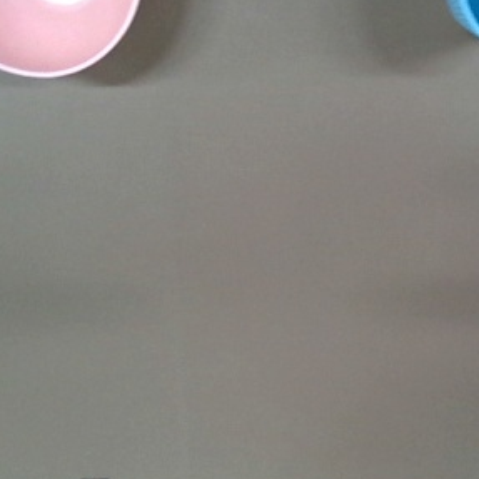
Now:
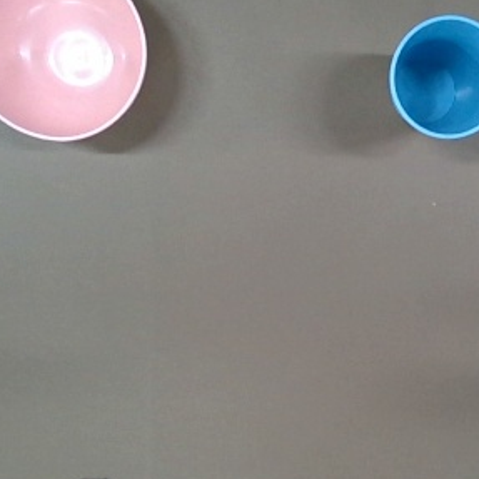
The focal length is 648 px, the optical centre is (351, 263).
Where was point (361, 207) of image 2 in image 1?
[412, 137]
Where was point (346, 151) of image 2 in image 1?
[393, 69]
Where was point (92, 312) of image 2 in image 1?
[107, 273]
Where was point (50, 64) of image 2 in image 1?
out of view
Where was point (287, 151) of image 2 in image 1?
[322, 72]
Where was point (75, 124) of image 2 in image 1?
[64, 54]
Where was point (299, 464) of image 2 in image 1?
[349, 425]
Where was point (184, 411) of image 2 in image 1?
[219, 375]
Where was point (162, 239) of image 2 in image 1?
[180, 185]
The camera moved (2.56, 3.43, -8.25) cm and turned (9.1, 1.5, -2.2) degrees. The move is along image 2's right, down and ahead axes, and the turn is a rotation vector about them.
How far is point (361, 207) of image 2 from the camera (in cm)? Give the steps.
Same point in image 1: (412, 137)
Lens distortion: small
Without the rotation = (412, 137) rotated by (-9.1, -1.5, 2.2) degrees = (397, 244)
Shift in y = 244 - 207 = 37 px
Pixels from centre = 244 - 263 = -19 px
Depth = (focal length × move down - pixels from centre × move ahead) / shift = (648 × 3.43 - (-19) × (-8.25)) / 37 = (2222.64 - 156.75) / 37 = 2065.89 / 37 = 55.8 cm
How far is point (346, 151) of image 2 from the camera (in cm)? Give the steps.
Same point in image 1: (393, 69)
Lens distortion: small
Without the rotation = (393, 69) rotated by (-9.1, -1.5, 2.2) degrees = (380, 178)
Shift in x = 380 - 346 = 34 px
Pixels from centre = 380 - 351 = 29 px
Depth = (focal length × move right - pixels from centre × move ahead) / shift = (648 × 2.56 - 29 × (-8.25)) / 34 = (1658.88 - (-239.25)) / 34 = 1898.13 / 34 = 55.8 cm
